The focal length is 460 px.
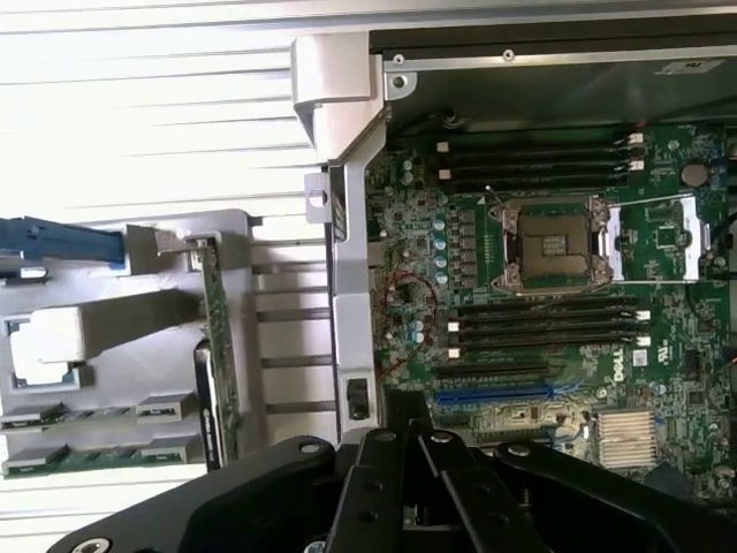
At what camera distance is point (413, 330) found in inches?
14.24

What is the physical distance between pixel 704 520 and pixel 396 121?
0.28 meters

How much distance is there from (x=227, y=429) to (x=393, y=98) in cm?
24.1

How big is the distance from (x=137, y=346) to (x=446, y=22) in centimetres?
36.8

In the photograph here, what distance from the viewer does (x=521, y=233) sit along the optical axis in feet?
1.17

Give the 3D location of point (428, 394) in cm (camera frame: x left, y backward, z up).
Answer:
(-5.0, -36.6, -9.1)

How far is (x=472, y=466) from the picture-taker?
0.312ft

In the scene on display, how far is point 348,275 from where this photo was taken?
21.7 cm

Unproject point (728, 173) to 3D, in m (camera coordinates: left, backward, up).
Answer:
(-0.286, -0.354, 0.086)

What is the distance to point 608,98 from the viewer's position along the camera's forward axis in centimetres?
28.3

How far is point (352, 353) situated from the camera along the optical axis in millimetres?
211

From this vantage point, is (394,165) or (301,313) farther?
(301,313)

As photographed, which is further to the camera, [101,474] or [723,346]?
[101,474]

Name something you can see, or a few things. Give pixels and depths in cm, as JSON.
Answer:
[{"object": "slatted counter", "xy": [149, 93], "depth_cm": 37.5}]

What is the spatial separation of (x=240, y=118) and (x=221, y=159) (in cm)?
3.8

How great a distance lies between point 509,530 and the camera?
0.234 ft

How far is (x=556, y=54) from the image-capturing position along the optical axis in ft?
0.68

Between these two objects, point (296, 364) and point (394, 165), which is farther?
point (296, 364)
